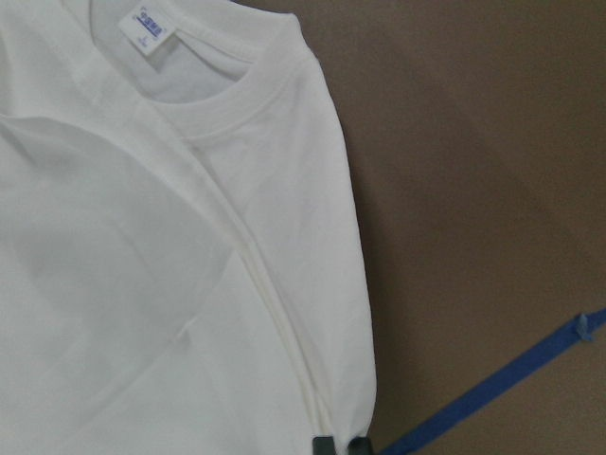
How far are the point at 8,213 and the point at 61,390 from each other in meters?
0.117

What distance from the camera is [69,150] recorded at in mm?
273

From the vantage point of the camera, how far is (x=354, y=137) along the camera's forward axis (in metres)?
0.238

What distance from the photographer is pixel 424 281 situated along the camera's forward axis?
0.228 m

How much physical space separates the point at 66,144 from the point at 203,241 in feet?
0.369

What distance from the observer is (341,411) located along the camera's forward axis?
0.510ft

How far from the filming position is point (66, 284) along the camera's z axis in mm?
273

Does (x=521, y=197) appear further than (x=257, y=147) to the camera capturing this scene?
No

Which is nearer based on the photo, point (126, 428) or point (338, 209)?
point (338, 209)

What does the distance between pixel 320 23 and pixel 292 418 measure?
0.206 meters

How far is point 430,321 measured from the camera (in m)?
0.226

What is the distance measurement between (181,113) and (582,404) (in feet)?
0.856

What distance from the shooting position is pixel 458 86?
0.747ft

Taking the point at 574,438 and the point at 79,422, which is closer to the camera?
the point at 574,438

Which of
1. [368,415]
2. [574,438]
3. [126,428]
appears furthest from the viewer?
[126,428]

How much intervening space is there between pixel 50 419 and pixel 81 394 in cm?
2.8

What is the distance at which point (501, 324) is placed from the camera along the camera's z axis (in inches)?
8.61

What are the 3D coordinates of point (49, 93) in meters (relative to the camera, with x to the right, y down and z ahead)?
(-0.164, -0.085, 0.281)

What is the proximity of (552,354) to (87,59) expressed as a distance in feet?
1.027

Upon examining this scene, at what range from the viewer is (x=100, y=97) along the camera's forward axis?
0.271 metres

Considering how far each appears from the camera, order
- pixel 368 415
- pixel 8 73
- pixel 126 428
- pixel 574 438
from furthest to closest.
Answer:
pixel 8 73
pixel 126 428
pixel 574 438
pixel 368 415

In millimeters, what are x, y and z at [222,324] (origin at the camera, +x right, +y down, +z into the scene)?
(-44, 53, 237)

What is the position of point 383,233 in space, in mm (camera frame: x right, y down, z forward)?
(42, 4, 233)
